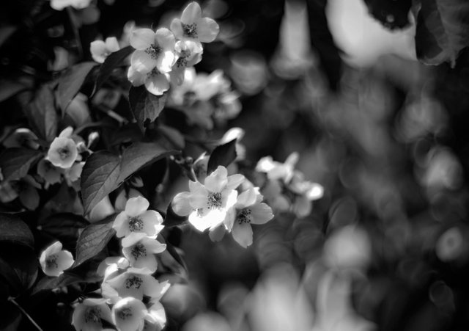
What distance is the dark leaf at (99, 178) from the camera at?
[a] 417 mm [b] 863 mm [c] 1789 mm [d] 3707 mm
[a]

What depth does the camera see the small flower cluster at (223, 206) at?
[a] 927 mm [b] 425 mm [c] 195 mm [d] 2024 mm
[b]

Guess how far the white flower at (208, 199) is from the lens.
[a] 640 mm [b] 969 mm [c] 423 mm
[c]

